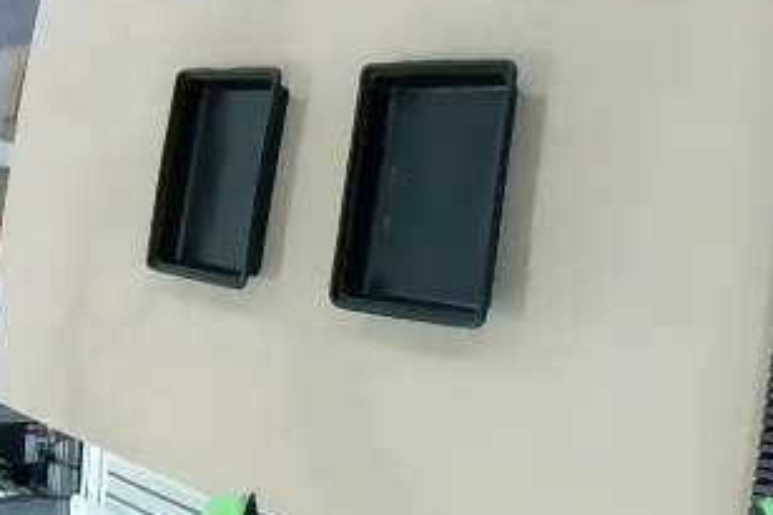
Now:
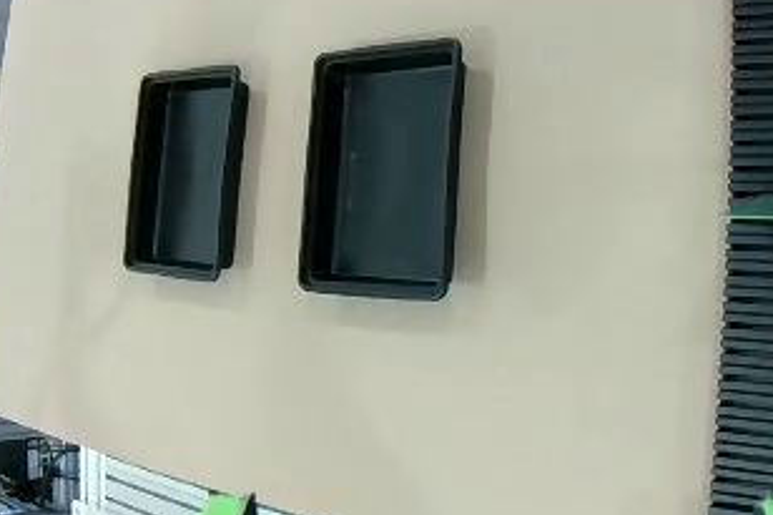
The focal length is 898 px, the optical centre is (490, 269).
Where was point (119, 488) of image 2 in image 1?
[120, 485]
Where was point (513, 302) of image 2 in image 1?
[552, 335]
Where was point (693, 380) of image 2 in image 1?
[733, 428]
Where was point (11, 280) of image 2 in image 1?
[26, 267]
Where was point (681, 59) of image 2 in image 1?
[743, 100]
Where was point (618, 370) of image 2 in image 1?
[657, 413]
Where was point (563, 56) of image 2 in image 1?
[621, 87]
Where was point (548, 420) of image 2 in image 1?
[580, 458]
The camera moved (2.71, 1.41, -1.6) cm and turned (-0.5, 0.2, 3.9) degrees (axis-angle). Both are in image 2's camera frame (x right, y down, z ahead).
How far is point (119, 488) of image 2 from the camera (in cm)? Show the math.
Match in image 1: (120, 485)
Lens distortion: too large to triangulate
Estimated depth: about 108.7 cm
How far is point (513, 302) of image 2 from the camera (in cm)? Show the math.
Match in image 1: (552, 335)
Lens distortion: small
Without the rotation = (552, 335) rotated by (0.5, -0.2, -3.9) degrees = (553, 323)
Shift in x = 553 - 513 = 40 px
Pixels from centre = 553 - 490 = 63 px
Depth = (focal length * move right - pixels from centre * move ahead) / shift = (898 * 2.71 - 63 * (-1.6)) / 40 = (2433.58 - (-100.8)) / 40 = 2534.38 / 40 = 63.4 cm
